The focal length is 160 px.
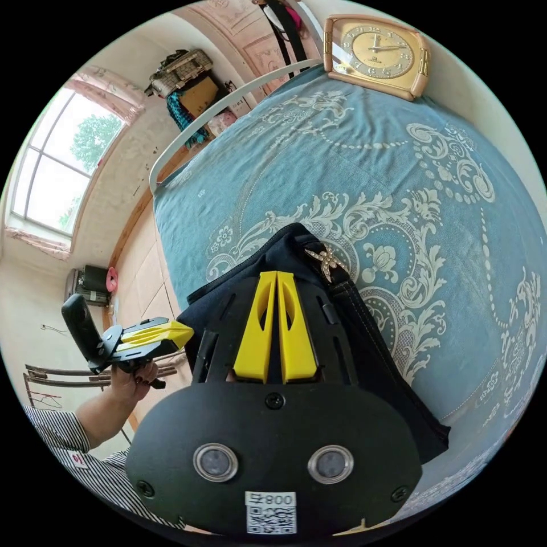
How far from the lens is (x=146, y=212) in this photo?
1.98m

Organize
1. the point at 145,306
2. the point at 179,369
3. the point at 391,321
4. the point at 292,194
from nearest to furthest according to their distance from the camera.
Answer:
the point at 391,321 → the point at 292,194 → the point at 179,369 → the point at 145,306

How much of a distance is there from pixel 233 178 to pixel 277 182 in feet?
0.40

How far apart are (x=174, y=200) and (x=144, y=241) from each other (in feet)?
6.72

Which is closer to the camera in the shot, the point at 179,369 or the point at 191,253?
the point at 191,253

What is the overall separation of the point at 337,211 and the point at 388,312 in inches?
6.51

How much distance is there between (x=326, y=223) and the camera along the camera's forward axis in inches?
9.04

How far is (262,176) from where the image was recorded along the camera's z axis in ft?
0.96

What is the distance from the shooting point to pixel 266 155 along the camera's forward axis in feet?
0.99

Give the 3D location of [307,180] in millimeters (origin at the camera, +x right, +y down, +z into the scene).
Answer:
(58, -176, 253)

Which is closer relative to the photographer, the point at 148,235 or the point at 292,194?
the point at 292,194

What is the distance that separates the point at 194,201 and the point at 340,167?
0.36 metres

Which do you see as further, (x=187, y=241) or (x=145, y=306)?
(x=145, y=306)

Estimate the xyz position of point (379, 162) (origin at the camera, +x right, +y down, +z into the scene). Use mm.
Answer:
(187, -210, 205)

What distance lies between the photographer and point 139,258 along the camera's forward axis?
1.73 m

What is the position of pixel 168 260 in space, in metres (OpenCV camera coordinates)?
(-0.278, -0.048, 0.361)

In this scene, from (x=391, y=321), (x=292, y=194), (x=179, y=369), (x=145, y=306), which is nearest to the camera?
(x=391, y=321)

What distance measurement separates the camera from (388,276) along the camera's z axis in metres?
0.18

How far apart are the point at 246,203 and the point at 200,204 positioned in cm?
14.6

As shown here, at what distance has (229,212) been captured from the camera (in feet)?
1.01

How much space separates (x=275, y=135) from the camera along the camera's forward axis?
1.012 ft

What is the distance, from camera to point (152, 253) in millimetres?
1558

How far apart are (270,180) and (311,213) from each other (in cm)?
12.2
